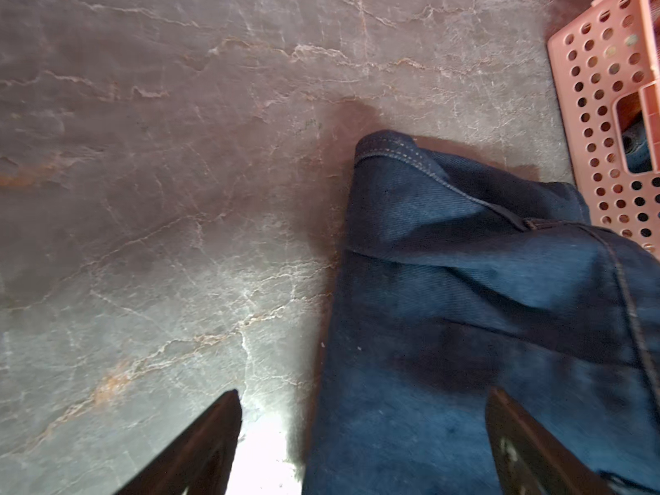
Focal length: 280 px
**Question:** You're trying to reach the basket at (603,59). Move left or right?
**Answer:** right

**Question:** In the gripper's frame of reference, is the basket up or down from the jaws' axis, and how much (inches)?
**Answer:** up by 4.6 in

**Question:** How far must you still advance to be level with the basket (inches)?
**Answer:** 9.5 in

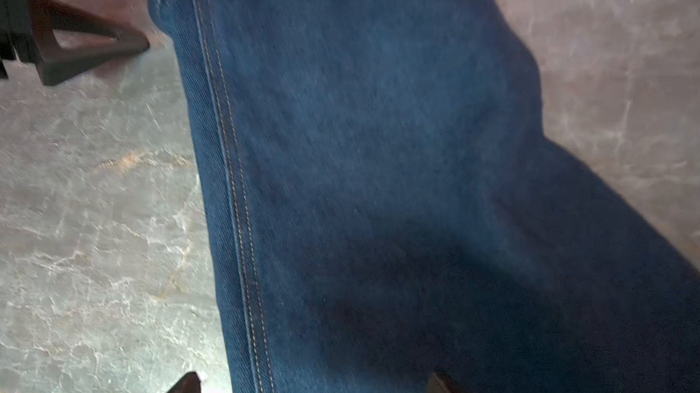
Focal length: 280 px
**Question:** You're trying to reach the denim. Move left or right?
**Answer:** right

**Question:** In the gripper's frame of reference, is the denim up or down from the jaws' axis, and how much (inches)?
**Answer:** up by 0.5 in

**Question:** How far must you still advance to be level with the denim (inches)?
**Answer:** 2.8 in

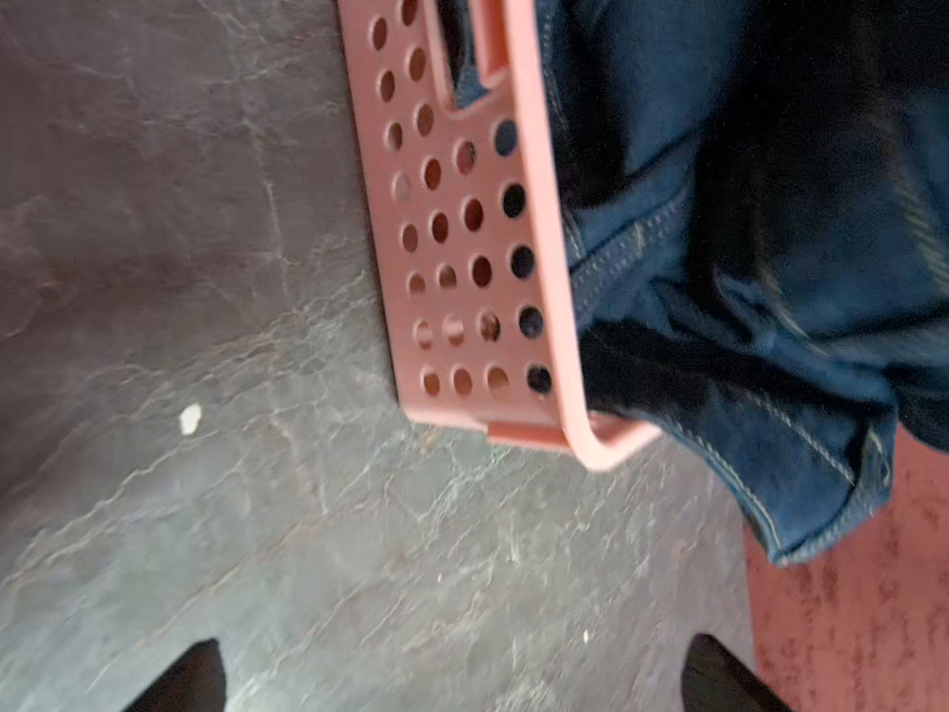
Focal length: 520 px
**Question:** You're trying to reach the denim. Move left or right?
**Answer:** right

**Question:** In the gripper's frame of reference, is the pink perforated basket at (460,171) up or down from the jaws' axis, and how much (inches)?
**Answer:** up by 2.7 in

**Question:** How far must you still advance to be level with the denim (inches)?
**Answer:** 3.5 in

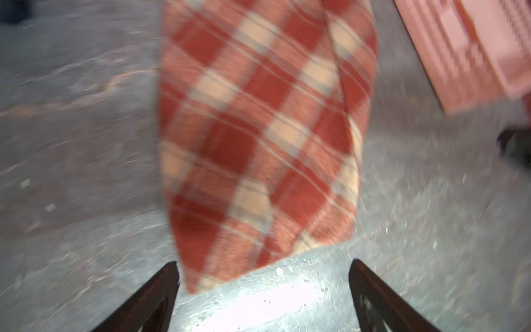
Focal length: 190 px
**Question:** In the gripper's frame of reference, is the plaid cloth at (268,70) up or down from the jaws' axis, and how much (inches)?
**Answer:** up by 3.2 in

**Question:** How far must you still advance to be level with the plaid cloth (inches)?
**Answer:** 7.7 in

